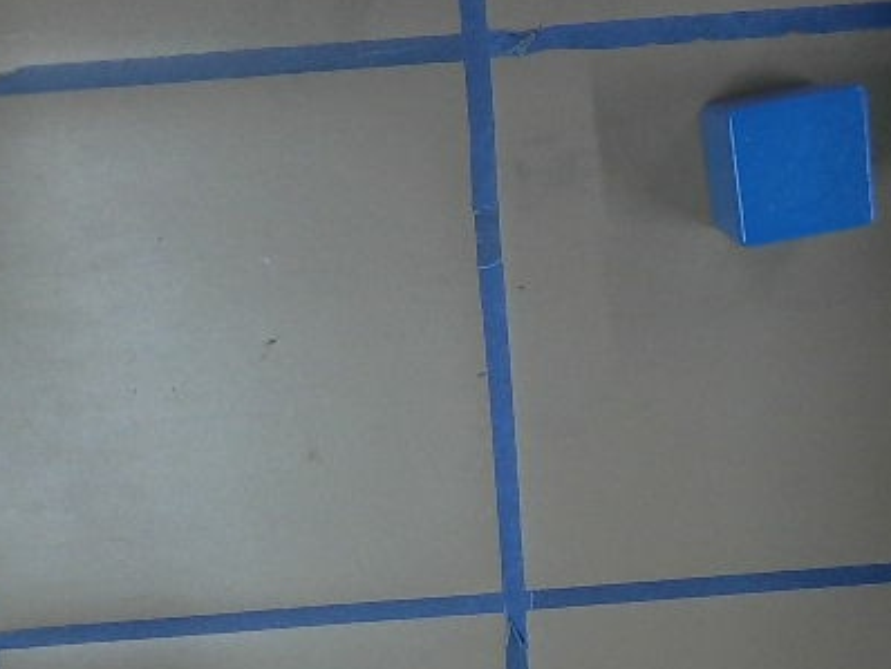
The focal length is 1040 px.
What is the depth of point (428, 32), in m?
0.393
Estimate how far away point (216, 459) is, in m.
0.446
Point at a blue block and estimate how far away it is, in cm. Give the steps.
Pixel: (789, 155)
Edge pixels: (708, 177), (869, 153)
Span in pixels = √((869 - 708)² + (177 - 153)²) = 163 px
Real span ≈ 5.9 cm
Distance = focal length × real span / span in pixels = 1040 × 5.9 / 163 = 37.6 cm
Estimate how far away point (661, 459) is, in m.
0.453
